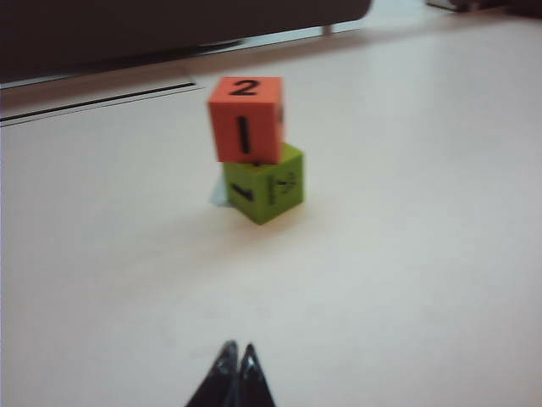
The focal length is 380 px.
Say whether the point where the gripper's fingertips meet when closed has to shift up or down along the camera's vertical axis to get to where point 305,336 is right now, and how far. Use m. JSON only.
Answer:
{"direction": "down", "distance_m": 0.043}

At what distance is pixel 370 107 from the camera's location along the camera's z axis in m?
0.508

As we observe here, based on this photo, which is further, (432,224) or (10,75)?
(10,75)

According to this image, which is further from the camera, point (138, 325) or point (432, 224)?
point (432, 224)

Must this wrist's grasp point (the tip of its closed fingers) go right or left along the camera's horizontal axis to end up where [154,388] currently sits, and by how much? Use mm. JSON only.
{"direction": "left", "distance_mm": 60}

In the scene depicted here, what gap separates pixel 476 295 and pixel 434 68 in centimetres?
46.6

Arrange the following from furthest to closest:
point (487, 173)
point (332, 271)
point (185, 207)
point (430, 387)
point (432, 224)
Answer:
point (487, 173) → point (185, 207) → point (432, 224) → point (332, 271) → point (430, 387)

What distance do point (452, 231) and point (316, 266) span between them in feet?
0.383

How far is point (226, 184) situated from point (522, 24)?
82.7 centimetres

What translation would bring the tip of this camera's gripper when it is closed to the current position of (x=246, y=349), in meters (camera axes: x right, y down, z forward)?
(-0.010, 0.049, 0.137)

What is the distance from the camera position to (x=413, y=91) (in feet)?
1.780

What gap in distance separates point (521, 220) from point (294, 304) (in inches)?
8.01

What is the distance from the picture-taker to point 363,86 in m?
0.568

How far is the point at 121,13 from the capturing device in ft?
2.020

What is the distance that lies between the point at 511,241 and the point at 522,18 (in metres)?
0.808

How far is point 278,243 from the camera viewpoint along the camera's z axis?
30.5 centimetres

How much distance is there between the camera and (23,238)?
0.322m

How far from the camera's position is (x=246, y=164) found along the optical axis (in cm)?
30.7

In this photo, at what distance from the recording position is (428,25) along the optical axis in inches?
32.67

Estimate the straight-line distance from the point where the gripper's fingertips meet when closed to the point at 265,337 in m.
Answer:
0.150

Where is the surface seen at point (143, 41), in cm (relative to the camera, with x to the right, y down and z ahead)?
(-22.7, -27.6, 65.3)

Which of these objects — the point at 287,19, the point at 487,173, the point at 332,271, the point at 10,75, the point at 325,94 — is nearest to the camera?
the point at 332,271

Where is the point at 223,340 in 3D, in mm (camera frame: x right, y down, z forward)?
(-34, 84, 238)

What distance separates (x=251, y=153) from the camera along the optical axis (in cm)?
30.2

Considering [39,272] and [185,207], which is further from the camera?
[185,207]

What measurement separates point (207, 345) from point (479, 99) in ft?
1.551

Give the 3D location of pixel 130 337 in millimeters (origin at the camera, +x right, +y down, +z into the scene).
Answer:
(-92, 83, 242)
